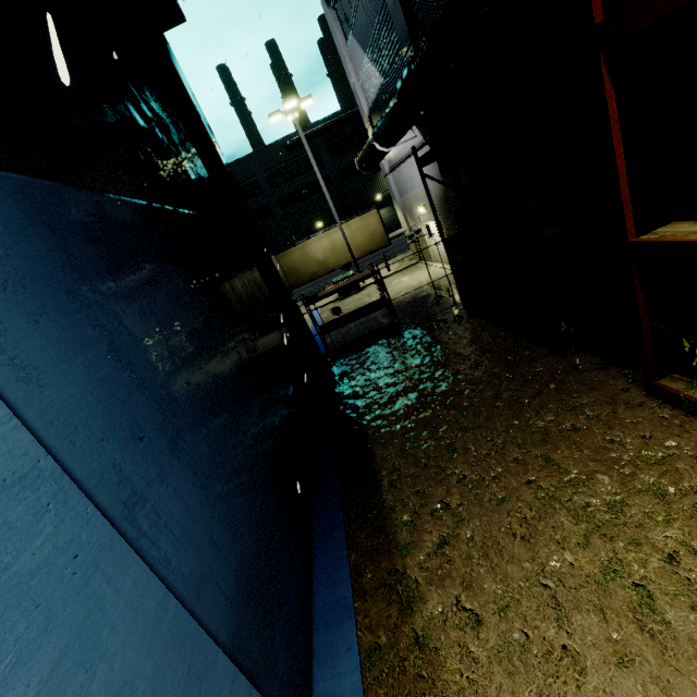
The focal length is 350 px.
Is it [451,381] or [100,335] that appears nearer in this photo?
[100,335]

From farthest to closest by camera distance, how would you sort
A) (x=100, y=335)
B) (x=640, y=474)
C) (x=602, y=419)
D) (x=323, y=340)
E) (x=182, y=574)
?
(x=323, y=340) → (x=602, y=419) → (x=640, y=474) → (x=100, y=335) → (x=182, y=574)

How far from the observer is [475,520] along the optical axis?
4285mm

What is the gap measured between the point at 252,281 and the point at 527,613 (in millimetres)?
7864

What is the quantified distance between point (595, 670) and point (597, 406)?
11.0 feet

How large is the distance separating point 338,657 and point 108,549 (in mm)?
3227

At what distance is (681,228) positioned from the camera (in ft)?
12.7

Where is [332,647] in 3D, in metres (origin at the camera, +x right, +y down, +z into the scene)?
(-0.16, 3.11, 3.62)

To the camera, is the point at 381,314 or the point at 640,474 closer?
the point at 640,474

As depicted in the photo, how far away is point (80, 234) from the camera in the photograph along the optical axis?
9.73 ft

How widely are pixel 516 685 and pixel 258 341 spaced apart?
19.1 feet

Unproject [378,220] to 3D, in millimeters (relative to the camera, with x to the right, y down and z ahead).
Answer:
(2072, -8853, 24109)

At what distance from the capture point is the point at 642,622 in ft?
9.36

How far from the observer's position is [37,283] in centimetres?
231

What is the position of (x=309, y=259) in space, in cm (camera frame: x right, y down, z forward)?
(-271, -623, 2445)

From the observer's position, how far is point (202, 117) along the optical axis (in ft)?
29.2

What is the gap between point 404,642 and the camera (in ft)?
11.3

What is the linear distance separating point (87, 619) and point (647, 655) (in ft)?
12.5

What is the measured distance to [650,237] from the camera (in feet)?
13.0

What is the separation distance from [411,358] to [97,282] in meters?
7.33

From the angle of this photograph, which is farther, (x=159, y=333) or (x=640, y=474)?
(x=640, y=474)

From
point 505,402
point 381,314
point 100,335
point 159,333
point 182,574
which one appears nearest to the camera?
point 182,574

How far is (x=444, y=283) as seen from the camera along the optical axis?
1419 cm
